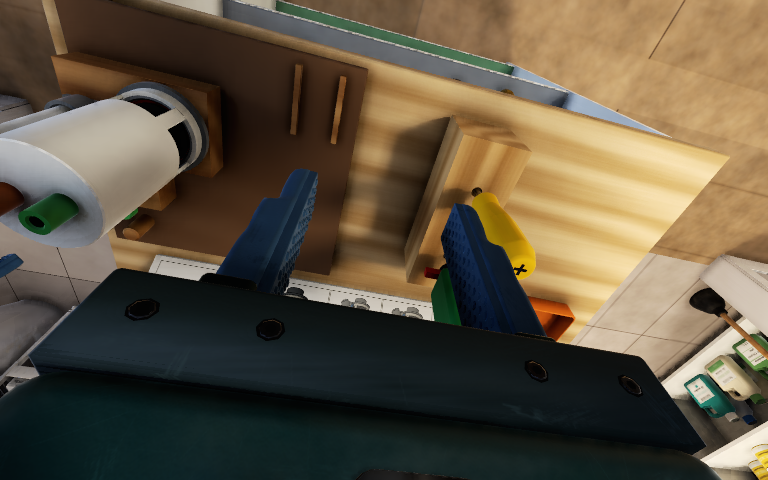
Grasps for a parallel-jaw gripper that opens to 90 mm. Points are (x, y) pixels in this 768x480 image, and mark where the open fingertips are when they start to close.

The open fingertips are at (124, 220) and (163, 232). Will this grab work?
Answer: Yes

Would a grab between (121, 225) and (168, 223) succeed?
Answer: Yes

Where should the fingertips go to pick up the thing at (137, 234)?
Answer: [[129, 211], [158, 233]]

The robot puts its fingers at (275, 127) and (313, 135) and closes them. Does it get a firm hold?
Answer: Yes

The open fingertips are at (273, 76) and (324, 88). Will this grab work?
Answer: Yes

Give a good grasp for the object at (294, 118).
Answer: [[283, 96], [311, 102]]

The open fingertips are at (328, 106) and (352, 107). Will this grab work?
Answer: Yes

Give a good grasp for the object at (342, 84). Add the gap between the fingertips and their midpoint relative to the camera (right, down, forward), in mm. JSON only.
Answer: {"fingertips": [[325, 107], [352, 113]], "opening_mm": 29, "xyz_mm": [-48, -138, 356]}

